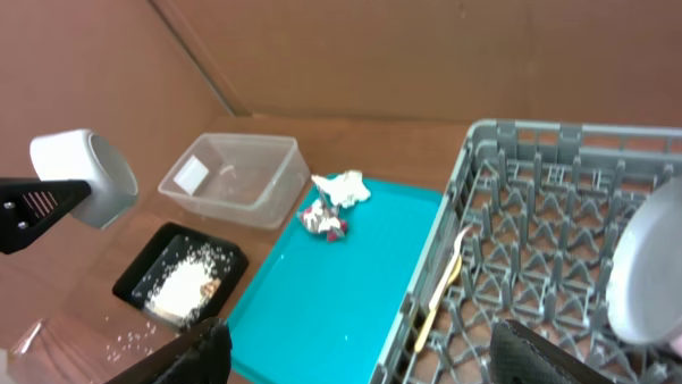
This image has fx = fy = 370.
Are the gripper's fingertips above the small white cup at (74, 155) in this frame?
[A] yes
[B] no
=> [B] no
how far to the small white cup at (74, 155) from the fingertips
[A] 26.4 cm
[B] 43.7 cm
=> [B] 43.7 cm
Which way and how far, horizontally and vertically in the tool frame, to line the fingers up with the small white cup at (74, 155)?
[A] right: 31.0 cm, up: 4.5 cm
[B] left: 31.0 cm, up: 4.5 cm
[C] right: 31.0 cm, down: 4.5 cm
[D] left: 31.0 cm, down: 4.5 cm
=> [D] left: 31.0 cm, down: 4.5 cm
